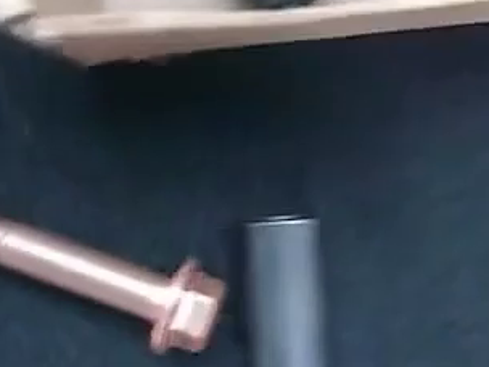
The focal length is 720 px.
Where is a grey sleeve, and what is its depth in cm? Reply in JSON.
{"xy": [283, 300], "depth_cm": 15.2}
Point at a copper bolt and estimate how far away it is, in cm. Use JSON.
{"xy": [47, 259], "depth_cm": 15.2}
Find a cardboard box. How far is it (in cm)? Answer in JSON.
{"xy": [369, 13], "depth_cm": 11.1}
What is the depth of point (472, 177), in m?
0.156
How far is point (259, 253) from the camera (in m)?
0.151
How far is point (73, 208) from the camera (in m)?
0.157
